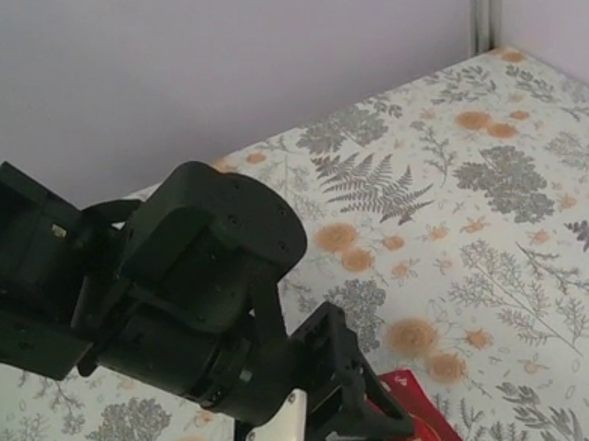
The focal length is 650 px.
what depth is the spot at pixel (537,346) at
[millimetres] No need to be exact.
~478 mm.
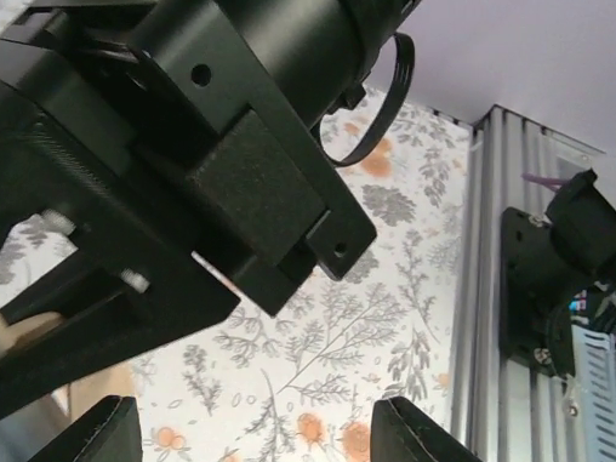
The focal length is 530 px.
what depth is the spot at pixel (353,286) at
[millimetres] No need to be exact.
~487 mm.
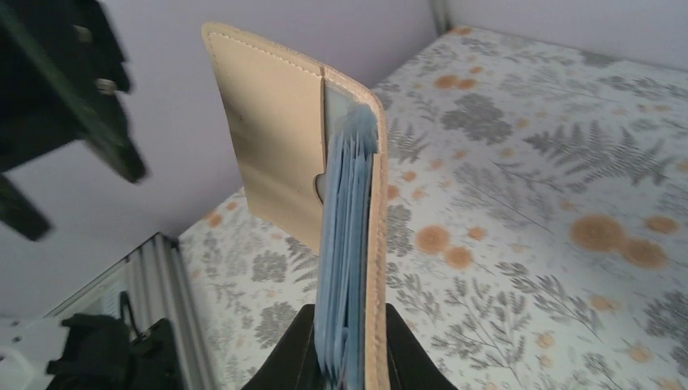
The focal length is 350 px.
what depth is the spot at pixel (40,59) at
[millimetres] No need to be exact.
~103 mm.
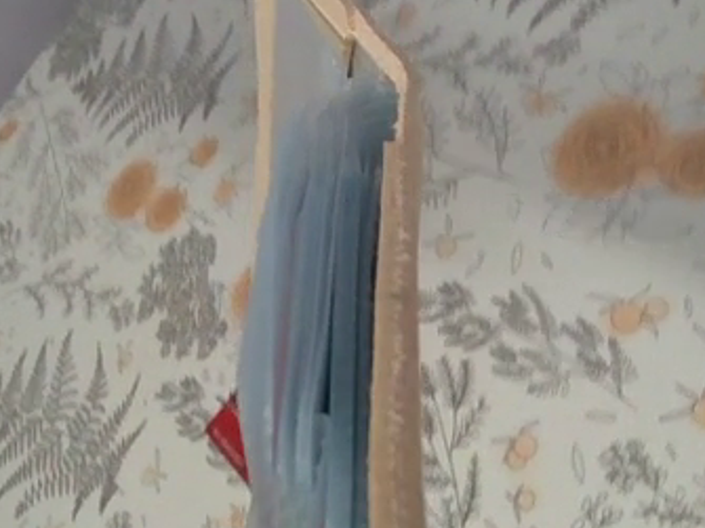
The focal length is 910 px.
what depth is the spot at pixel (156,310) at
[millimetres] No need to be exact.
~480 mm.
